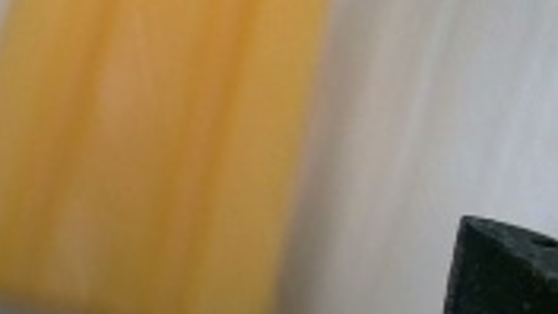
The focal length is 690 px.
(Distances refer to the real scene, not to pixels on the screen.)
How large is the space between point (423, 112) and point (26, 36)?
0.099m

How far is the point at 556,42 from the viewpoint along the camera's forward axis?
0.195m

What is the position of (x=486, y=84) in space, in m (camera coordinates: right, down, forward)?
(0.050, -0.018, 0.190)

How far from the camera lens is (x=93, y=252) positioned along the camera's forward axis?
132 millimetres

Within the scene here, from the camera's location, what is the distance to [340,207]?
0.174 meters

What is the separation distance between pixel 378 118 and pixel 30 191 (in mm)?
91

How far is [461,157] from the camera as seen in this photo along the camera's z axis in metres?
0.182

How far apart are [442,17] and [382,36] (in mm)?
16

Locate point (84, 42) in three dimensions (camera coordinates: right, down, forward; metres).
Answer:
(-0.043, -0.025, 0.148)

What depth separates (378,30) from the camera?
19.4 centimetres

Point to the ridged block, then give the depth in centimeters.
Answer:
[144,103], 14.4 centimeters

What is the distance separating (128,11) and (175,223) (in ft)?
0.164

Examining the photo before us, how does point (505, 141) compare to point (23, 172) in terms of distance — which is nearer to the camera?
point (23, 172)

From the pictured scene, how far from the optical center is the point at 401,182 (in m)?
0.178

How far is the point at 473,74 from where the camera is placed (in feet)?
0.625

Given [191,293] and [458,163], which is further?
[458,163]

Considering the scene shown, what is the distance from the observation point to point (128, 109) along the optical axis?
143mm

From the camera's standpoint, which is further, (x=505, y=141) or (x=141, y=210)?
(x=505, y=141)
